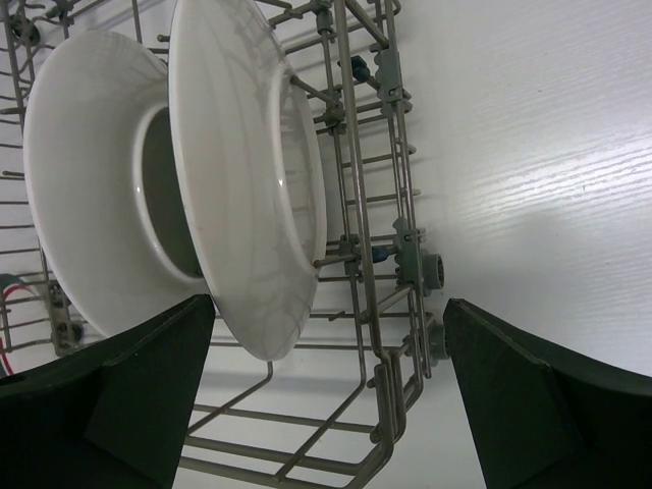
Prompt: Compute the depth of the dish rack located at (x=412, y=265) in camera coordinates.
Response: 24.3 cm.

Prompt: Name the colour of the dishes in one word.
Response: White

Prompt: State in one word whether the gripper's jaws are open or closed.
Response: Open

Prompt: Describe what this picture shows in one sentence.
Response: A dark two-fingered gripper is positioned over a grey wire dish rack holding white dishes, on a pale wood-grain surface.

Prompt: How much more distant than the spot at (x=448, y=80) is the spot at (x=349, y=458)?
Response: 6.1 cm.

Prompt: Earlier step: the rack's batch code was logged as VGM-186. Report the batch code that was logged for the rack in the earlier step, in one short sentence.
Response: The logged batch code was VGM-186.

